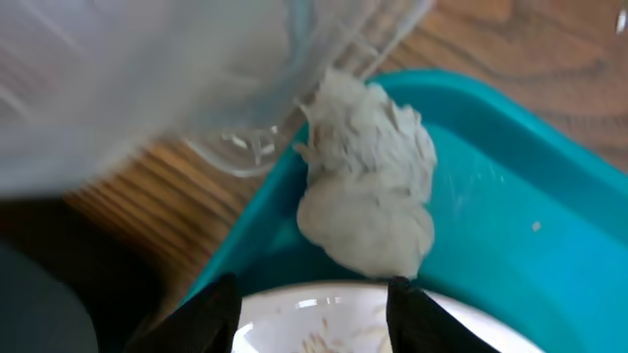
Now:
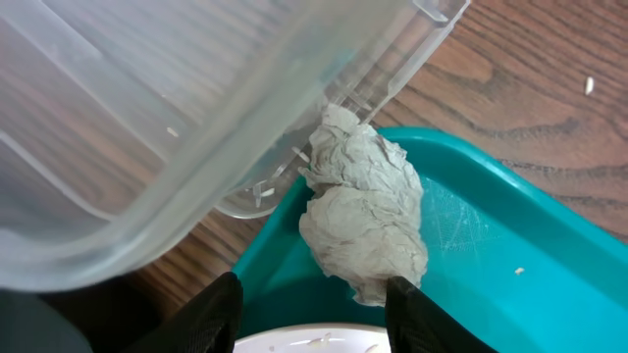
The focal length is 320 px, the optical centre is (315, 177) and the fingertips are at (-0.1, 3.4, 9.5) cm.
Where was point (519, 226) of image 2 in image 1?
[538, 179]
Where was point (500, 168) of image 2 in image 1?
[520, 112]
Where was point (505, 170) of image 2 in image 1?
[526, 114]
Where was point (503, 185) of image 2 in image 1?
[524, 133]
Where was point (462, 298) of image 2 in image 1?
[474, 259]
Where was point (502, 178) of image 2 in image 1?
[523, 125]
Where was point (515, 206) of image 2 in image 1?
[536, 156]
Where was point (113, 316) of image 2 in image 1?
[111, 279]
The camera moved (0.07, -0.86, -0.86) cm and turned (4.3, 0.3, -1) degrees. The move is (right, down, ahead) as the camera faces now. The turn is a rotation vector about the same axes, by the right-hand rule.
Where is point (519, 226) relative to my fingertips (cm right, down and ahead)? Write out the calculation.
Same point in image 1: (538, 179)
Lens distortion: small
Corrected for the turn = (538, 179) rotated by (-4.3, -0.3, 1) degrees = (536, 207)
Parallax in y = 207 - 226 = -19 px
Pixels from centre = 207 - 177 = 30 px
Depth = (focal length * move down - pixels from centre * move ahead) / parallax = (320 * (-0.86) - 30 * (-0.86)) / (-19) = (-275.2 - (-25.8)) / (-19) = -249.4 / (-19) = 13.1 cm
Right of the camera ~ 8.5 cm
Down from the camera ~ 2.1 cm
Offset = (right, down, depth) - fingertips = (8.5, 2.1, 13.1) - (-0.1, 3.4, 9.5) = (8.6, -1.3, 3.6) cm
Would closing now pinch that exact spot? no
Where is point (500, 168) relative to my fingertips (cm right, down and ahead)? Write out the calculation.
Same point in image 1: (520, 112)
Lens distortion: small
Corrected for the turn = (520, 112) rotated by (-4.3, -0.3, 1) degrees = (516, 140)
Parallax in y = 140 - 168 = -28 px
Pixels from centre = 140 - 177 = -37 px
Depth = (focal length * move down - pixels from centre * move ahead) / parallax = (320 * (-0.86) - (-37) * (-0.86)) / (-28) = (-275.2 - 31.82) / (-28) = -307.02 / (-28) = 11.0 cm
Right of the camera = (x - centre x) * depth / focal length = (500 - 315) * 11.0 / 320 = 6.4 cm
Down from the camera = (y - centre y) * depth / focal length = (168 - 177) * 11.0 / 320 = -0.3 cm
Offset = (right, down, depth) - fingertips = (6.4, -0.3, 11.0) - (-0.1, 3.4, 9.5) = (6.5, -3.7, 1.5) cm
Would closing now pinch that exact spot? no
